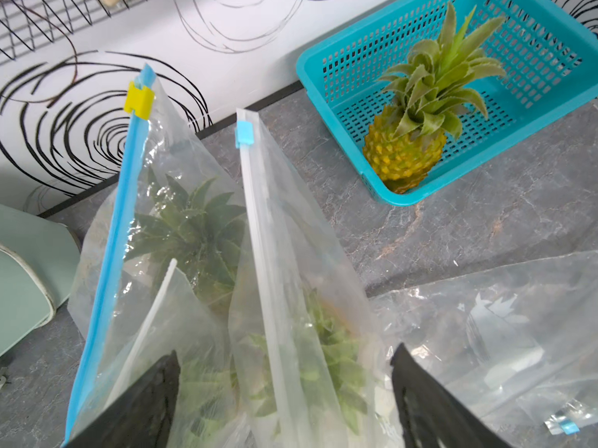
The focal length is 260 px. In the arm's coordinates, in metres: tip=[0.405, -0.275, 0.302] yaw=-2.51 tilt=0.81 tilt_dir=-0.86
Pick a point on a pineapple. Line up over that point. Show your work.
Pineapple: pixel (421, 101)
Going straight down, the gripper lands at: (300, 329)
Offset right in the image ≈ 0.132 m
Offset up in the image ≈ 0.206 m
Image right, in the arm's axes = (cos(yaw), sin(yaw)) = (cos(-2.51), sin(-2.51)) = (-0.807, -0.590)
Image up, in the arm's axes = (-sin(yaw), cos(yaw)) = (0.590, -0.807)
Move = offset right × image right + offset up × image up = 0.132 × (-0.807, -0.590) + 0.206 × (0.590, -0.807) = (0.015, -0.244) m
New position = tip + move = (0.405, -0.275) + (0.015, -0.244) = (0.420, -0.519) m
Length of the move = √(0.015² + (-0.244)²) = 0.244 m
Lined up before moving (within 0.02 m)? 0.244 ≥ 0.02, so no
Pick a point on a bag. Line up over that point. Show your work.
Bag: pixel (531, 337)
Going straight down, the gripper lands at: (300, 329)
Offset right in the image ≈ 0.306 m
Offset up in the image ≈ -0.011 m
Image right, in the arm's axes = (cos(yaw), sin(yaw)) = (cos(-2.51), sin(-2.51)) = (-0.807, -0.590)
Image up, in the arm's axes = (-sin(yaw), cos(yaw)) = (0.590, -0.807)
Move = offset right × image right + offset up × image up = 0.306 × (-0.807, -0.590) + (-0.011) × (0.590, -0.807) = (-0.253, -0.172) m
New position = tip + move = (0.405, -0.275) + (-0.253, -0.172) = (0.152, -0.447) m
Length of the move = √((-0.253)² + (-0.172)²) = 0.306 m
Lined up before moving (within 0.02 m)? 0.306 ≥ 0.02, so no
